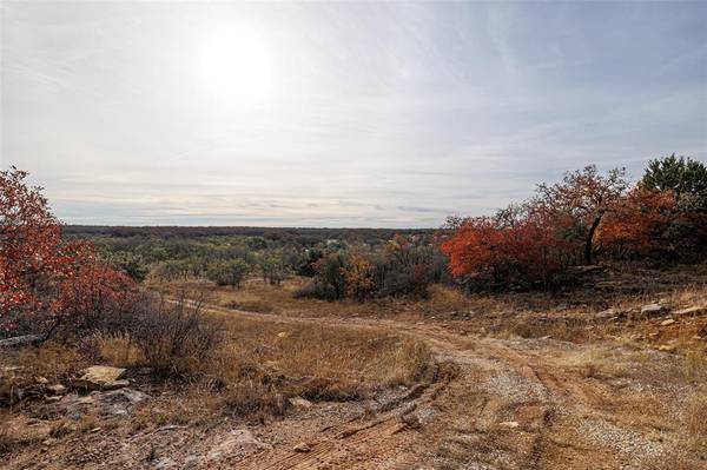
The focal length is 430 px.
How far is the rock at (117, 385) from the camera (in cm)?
631.2
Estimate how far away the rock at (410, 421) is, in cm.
553.5
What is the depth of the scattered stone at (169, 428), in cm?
517.6
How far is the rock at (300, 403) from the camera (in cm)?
608.6
